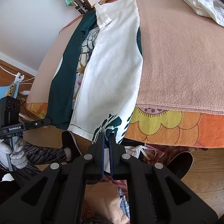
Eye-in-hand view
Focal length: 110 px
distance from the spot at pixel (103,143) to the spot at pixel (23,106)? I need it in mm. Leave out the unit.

1045

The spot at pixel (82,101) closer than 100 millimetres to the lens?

no

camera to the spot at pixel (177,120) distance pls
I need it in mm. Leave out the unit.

119

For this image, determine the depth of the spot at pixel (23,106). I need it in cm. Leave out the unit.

73.9

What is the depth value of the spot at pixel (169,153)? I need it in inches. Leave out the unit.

15.2

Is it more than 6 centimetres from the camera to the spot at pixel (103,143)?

yes

